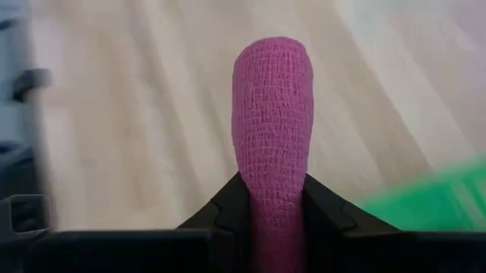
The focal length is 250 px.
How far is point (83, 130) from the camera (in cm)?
27.7
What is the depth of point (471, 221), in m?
0.205
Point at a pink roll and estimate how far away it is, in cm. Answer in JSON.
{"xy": [272, 120], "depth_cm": 8.3}
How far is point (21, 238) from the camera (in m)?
0.253
